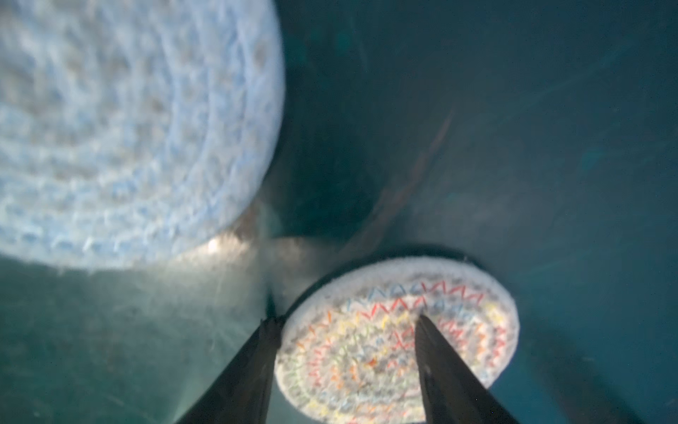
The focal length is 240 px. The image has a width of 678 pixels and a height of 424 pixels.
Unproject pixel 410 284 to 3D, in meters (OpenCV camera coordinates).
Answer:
(0.024, 0.029, 0.083)

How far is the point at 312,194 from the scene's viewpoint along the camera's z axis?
0.07 m

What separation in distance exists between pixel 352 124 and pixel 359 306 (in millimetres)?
59

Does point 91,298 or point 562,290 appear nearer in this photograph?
point 91,298

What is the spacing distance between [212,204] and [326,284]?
48 mm

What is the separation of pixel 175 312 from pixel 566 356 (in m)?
0.20

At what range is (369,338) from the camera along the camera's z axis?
0.09 metres

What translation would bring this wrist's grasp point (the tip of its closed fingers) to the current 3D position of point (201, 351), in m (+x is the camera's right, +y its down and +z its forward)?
(-0.057, 0.010, 0.005)

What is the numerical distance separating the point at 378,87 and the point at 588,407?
0.810ft

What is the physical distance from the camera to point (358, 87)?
62 mm

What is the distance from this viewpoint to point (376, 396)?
107 millimetres

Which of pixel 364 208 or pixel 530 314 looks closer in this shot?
pixel 364 208

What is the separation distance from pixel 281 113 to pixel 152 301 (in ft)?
0.26

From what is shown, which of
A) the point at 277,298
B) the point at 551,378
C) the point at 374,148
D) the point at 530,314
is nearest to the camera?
the point at 374,148

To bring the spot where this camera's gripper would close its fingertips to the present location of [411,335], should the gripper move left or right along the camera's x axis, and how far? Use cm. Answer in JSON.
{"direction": "right", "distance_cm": 2.9}

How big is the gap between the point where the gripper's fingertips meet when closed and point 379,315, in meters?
0.02

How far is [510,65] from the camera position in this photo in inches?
2.49

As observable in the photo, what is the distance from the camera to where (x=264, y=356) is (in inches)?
3.15

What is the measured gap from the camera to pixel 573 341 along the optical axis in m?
0.12

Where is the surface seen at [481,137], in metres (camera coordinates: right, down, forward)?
(0.042, -0.016, 0.071)

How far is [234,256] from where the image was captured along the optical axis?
0.08m

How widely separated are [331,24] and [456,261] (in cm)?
8.3

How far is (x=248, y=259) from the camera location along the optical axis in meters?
0.08

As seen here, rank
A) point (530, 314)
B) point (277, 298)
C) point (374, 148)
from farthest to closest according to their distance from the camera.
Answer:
point (530, 314), point (277, 298), point (374, 148)

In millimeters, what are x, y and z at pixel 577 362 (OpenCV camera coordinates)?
(134, 89, 135)

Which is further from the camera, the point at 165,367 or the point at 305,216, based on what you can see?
the point at 165,367

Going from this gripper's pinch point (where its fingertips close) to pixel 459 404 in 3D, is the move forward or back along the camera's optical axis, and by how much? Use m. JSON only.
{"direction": "back", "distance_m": 0.034}
